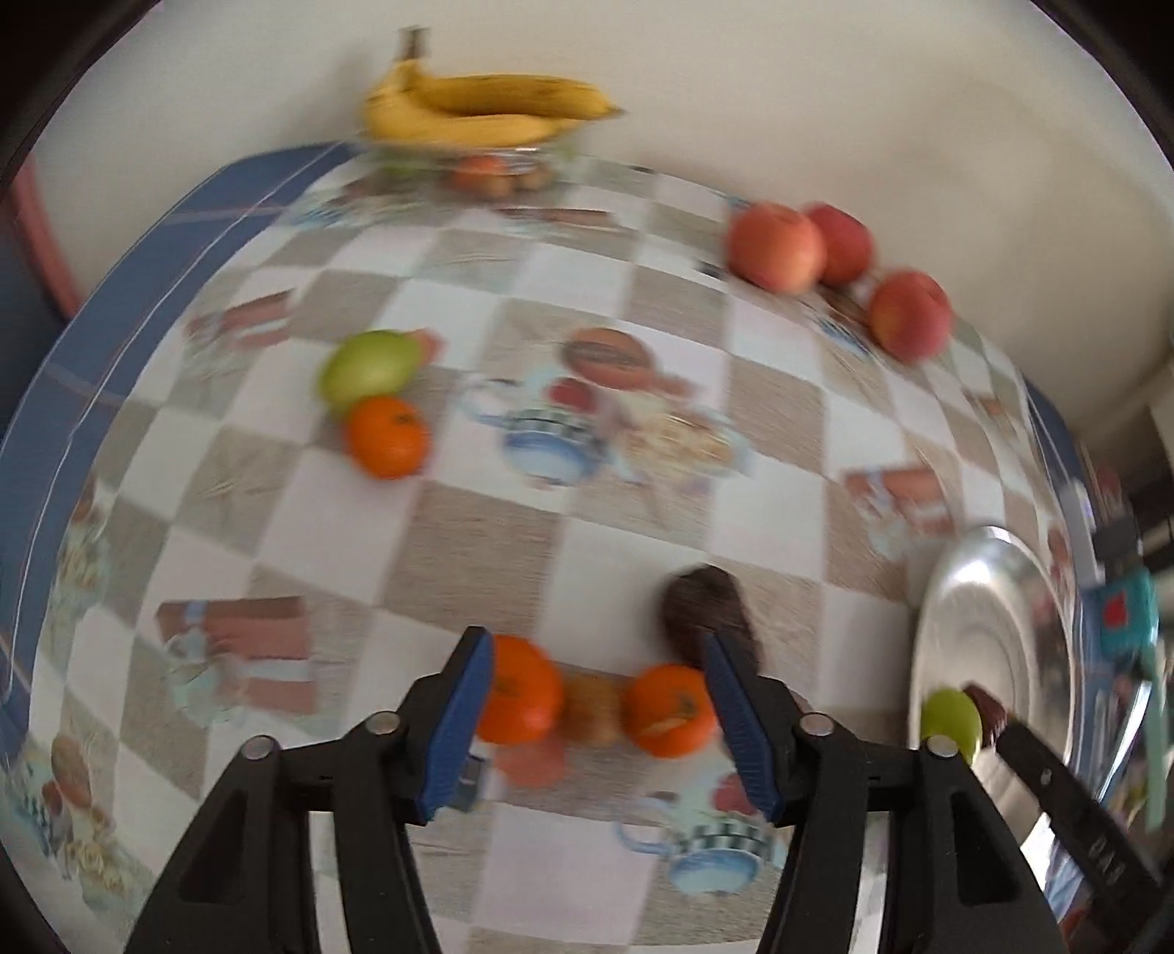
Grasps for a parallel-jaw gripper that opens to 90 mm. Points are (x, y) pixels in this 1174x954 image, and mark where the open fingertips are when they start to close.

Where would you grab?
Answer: [[307, 434], [442, 407]]

